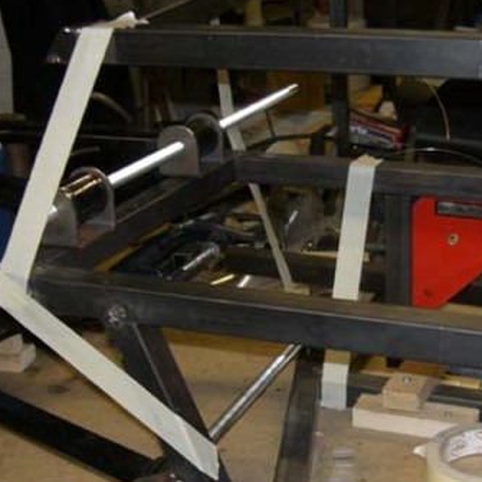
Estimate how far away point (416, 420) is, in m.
0.898
